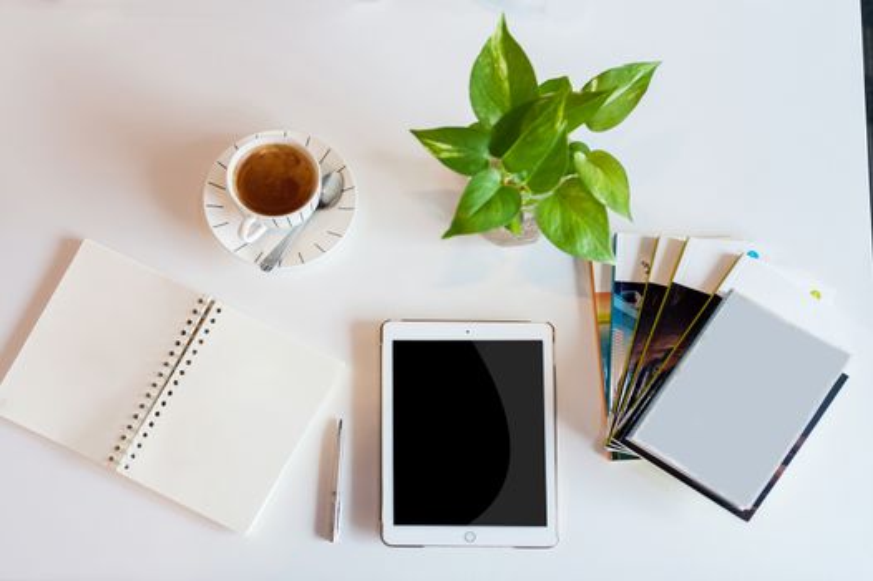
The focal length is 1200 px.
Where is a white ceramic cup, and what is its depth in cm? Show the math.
Pixel: (264, 221)
Opposite edges: (263, 234), (277, 136)
Size in pixels = √((277 − 263)² + (234 − 136)²) = 99 px
Real size ≈ 9.6 cm
Distance = focal length × real size / size in pixels = 1200 × 9.6 / 99 = 116.4 cm
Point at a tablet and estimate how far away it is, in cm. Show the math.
Pixel: (468, 434)
Opposite edges: (463, 322), (472, 545)
Size in pixels = √((472 − 463)² + (545 − 322)²) = 223 px
Real size ≈ 21.8 cm
Distance = focal length × real size / size in pixels = 1200 × 21.8 / 223 = 117.3 cm
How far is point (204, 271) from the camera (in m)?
1.201
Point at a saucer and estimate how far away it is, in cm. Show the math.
Pixel: (314, 228)
Opposite edges: (203, 211), (356, 206)
Size in pixels = √((356 − 203)² + (211 − 206)²) = 153 px
Real size ≈ 15.0 cm
Distance = focal length × real size / size in pixels = 1200 × 15.0 / 153 = 117.6 cm
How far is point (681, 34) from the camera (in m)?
1.253
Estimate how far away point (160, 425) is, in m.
1.169
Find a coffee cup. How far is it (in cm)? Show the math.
Pixel: (273, 185)
Opposite edges: (253, 241), (289, 138)
Size in pixels = √((289 − 253)² + (241 − 138)²) = 109 px
Real size ≈ 10.6 cm
Distance = focal length × real size / size in pixels = 1200 × 10.6 / 109 = 116.7 cm
